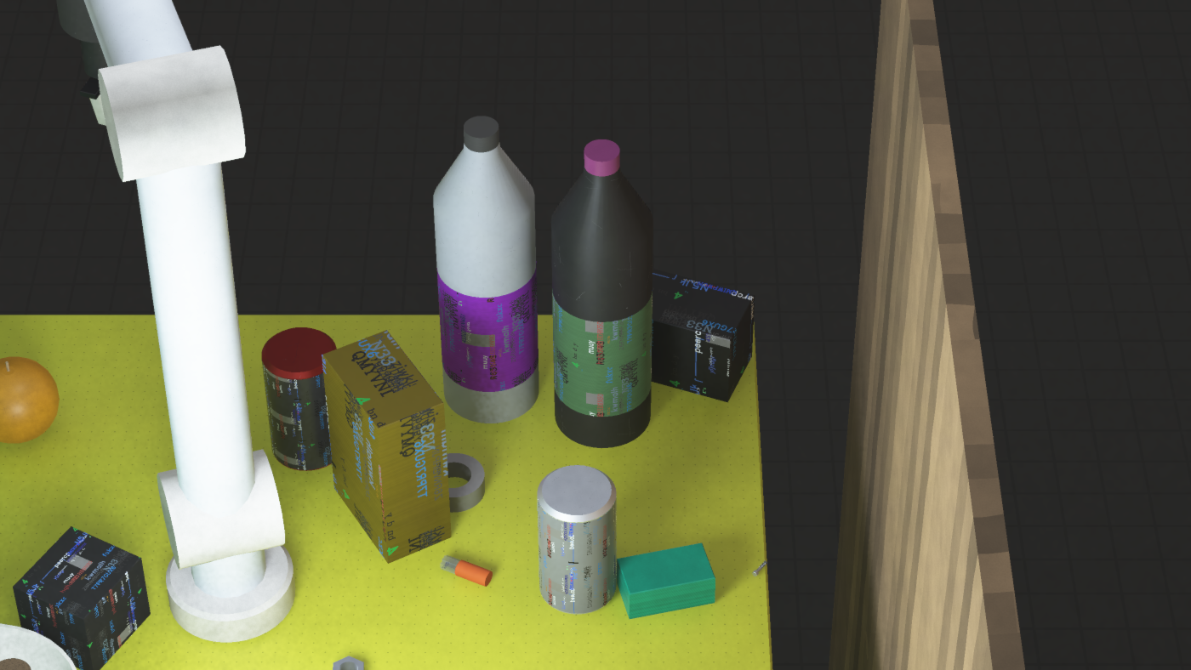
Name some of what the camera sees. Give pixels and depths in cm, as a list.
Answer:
- can (577,539): 237.8 cm

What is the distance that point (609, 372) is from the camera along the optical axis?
252.9 centimetres

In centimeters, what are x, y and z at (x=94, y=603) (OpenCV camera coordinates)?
(-41.2, 22.1, 236.1)

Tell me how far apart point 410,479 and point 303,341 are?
0.572ft

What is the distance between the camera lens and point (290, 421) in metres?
2.527

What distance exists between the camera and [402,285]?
12.743ft

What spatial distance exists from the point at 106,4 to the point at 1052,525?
1749 mm

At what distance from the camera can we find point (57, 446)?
259.7 centimetres

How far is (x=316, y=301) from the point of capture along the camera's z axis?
3861 mm

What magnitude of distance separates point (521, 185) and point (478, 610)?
367 mm

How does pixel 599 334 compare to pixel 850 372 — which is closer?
pixel 599 334

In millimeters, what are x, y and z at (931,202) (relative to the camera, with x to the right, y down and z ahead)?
(246, -97, 2095)

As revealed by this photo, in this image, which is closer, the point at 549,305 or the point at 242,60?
the point at 549,305

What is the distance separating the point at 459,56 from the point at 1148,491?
1268 millimetres

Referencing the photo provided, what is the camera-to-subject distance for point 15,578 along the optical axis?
247.9 cm

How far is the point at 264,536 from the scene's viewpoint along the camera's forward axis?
93.09 inches

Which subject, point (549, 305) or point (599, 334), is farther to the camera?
point (549, 305)

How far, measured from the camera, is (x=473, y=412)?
2611 mm
